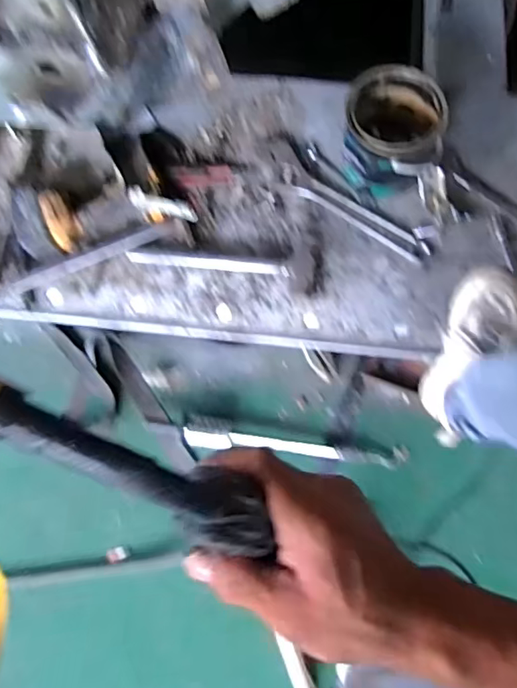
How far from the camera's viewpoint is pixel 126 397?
56.88 inches

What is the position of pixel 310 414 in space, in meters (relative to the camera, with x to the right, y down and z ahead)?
(0.136, 0.159, 1.390)

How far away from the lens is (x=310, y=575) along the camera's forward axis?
0.298m

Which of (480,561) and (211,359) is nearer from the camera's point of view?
(480,561)

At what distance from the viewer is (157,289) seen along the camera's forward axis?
36.28 inches

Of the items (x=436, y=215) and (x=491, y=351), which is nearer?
(x=491, y=351)

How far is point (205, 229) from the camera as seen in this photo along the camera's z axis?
92.5 centimetres

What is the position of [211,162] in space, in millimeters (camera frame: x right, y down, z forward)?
(-87, -349, 960)

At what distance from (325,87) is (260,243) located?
350 mm

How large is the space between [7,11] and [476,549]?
4.331 feet

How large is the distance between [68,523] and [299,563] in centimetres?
130.2

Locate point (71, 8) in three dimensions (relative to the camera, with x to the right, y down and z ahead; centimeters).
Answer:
(-14.8, -26.5, 38.4)

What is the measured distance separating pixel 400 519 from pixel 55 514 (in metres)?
0.849

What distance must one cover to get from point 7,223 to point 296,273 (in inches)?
20.49

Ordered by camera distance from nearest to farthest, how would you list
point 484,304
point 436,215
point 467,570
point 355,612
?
point 355,612, point 484,304, point 436,215, point 467,570

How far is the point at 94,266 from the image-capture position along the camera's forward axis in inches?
36.69

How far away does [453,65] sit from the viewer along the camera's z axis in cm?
95.9

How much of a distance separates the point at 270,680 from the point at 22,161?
126.0 centimetres

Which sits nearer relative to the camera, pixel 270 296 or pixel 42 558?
pixel 270 296

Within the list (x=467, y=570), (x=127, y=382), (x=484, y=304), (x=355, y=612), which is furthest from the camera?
(x=127, y=382)

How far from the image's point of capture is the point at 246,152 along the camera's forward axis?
0.949m

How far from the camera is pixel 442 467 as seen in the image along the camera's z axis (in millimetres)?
1307

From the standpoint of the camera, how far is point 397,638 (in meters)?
0.296
